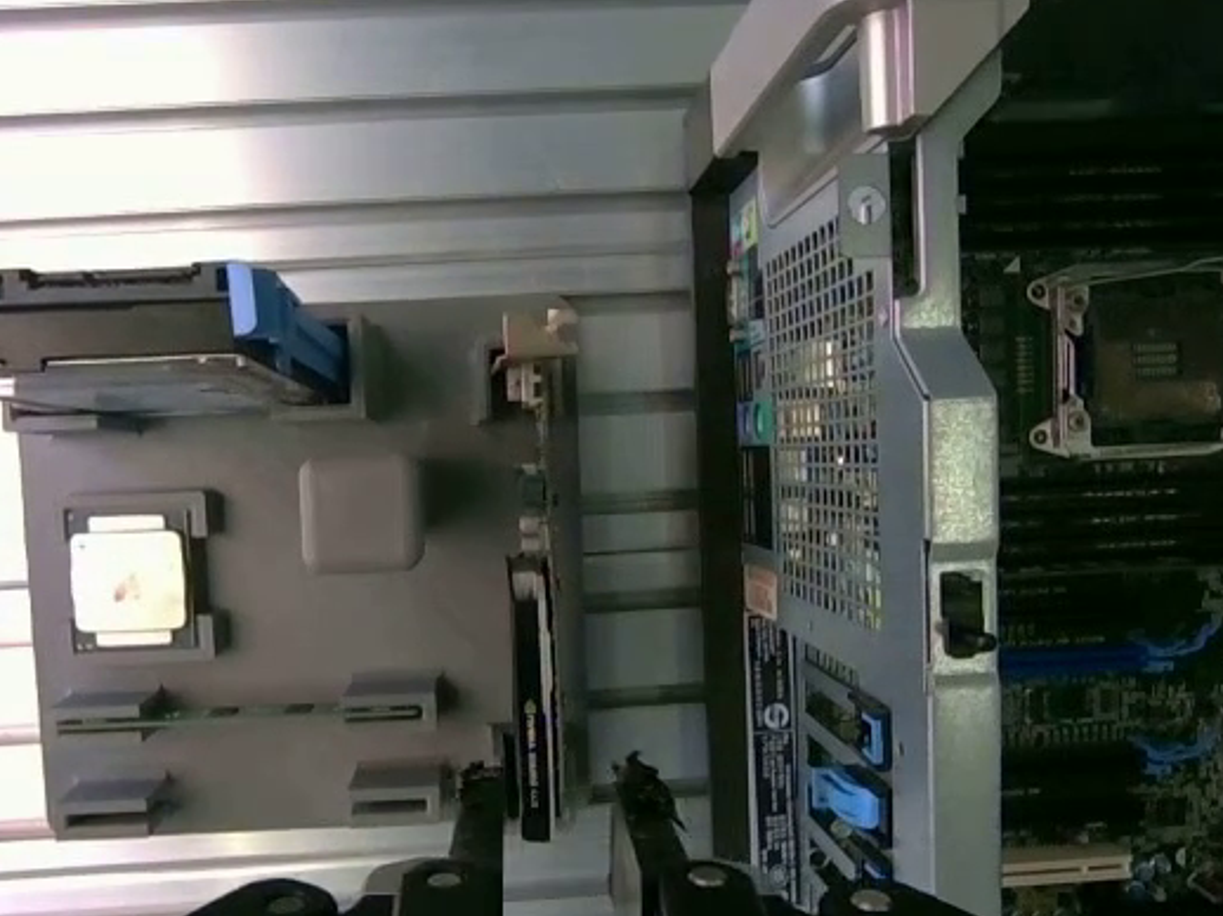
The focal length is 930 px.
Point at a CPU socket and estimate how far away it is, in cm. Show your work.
Position in the image: (1160, 360)
Edge pixels: (1151, 263), (1154, 455)
Size in the image = √((1154 − 1151)² + (455 − 263)²) = 192 px
Real size ≈ 7.3 cm
Depth = focal length × real size / size in the image = 930 × 7.3 / 192 = 35.4 cm
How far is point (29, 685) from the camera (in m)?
0.374
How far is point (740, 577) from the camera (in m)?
0.360
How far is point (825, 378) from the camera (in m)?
0.268
